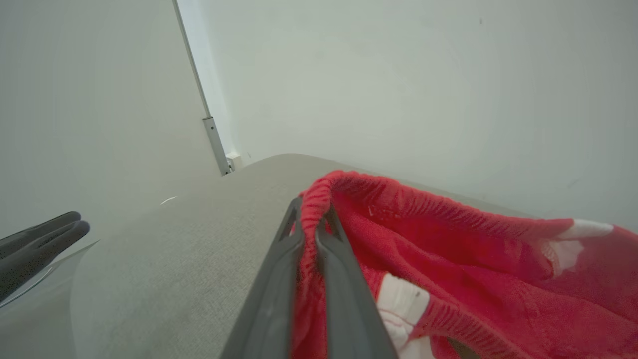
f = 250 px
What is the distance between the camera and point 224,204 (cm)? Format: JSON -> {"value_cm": 46.6}
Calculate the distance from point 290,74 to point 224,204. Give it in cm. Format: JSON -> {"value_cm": 45.5}
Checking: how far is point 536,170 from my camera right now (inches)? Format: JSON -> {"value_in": 16.1}
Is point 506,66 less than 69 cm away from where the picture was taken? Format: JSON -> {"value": true}
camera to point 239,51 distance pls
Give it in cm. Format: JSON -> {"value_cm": 82.4}
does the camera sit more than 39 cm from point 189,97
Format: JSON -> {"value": true}
